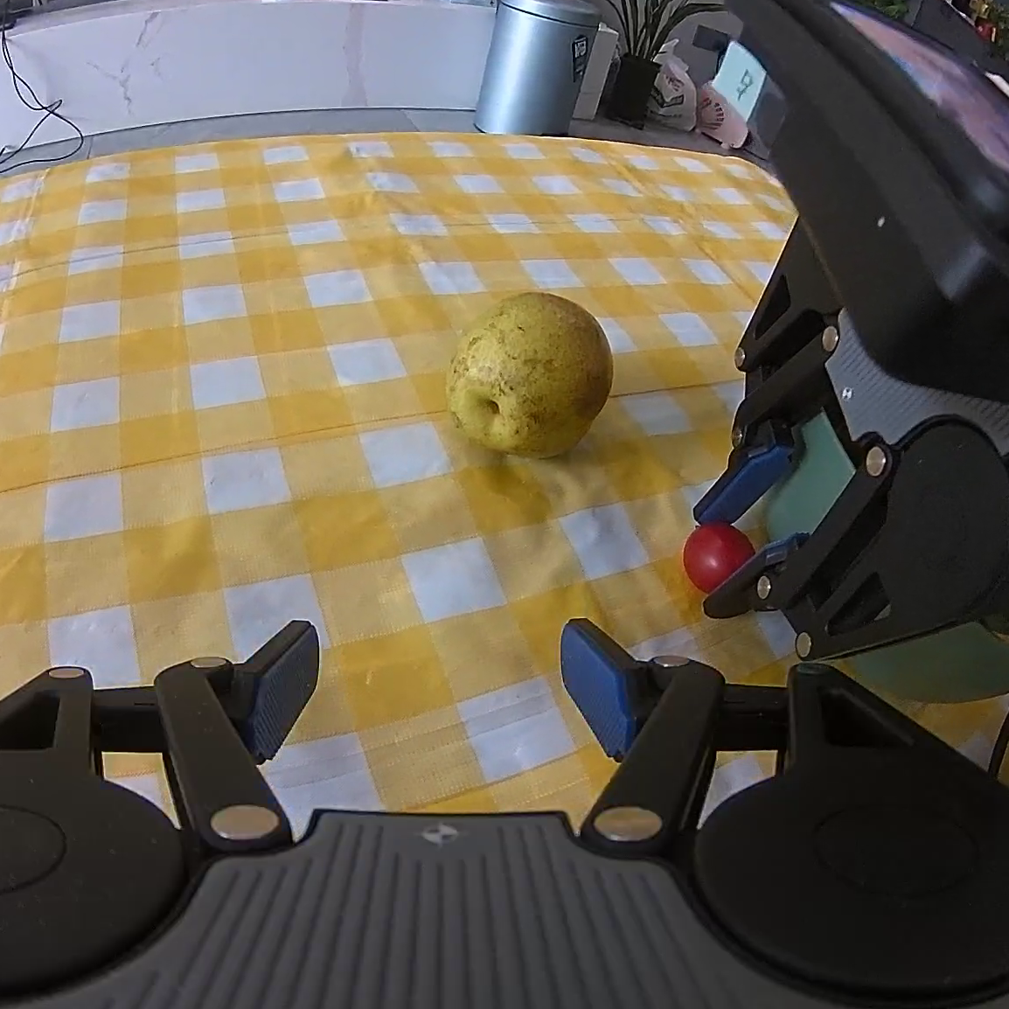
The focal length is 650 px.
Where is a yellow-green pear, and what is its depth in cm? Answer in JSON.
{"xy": [530, 373], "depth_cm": 21.8}
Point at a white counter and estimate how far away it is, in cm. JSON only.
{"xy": [172, 70], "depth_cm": 120.7}
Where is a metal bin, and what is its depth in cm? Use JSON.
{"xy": [537, 60], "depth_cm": 128.5}
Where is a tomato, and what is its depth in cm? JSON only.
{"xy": [717, 555], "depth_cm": 22.0}
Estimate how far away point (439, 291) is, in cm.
32.4
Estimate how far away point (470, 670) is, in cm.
20.1
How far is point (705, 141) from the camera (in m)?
1.83
